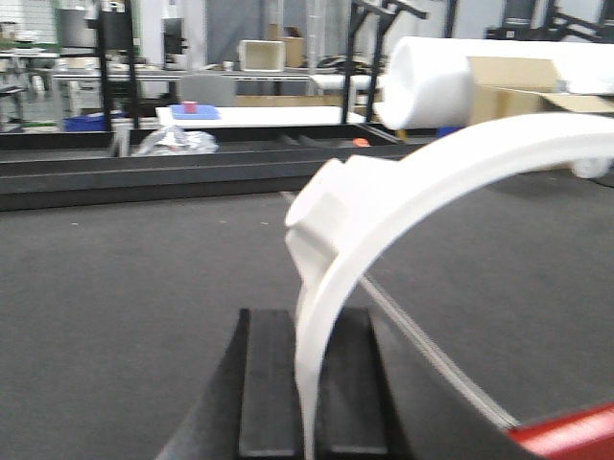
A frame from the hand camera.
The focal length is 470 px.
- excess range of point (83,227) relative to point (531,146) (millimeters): 877
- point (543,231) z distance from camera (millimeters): 1095
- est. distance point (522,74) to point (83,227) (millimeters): 1691
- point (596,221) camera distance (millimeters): 1166
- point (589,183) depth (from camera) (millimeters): 1477
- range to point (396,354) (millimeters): 96
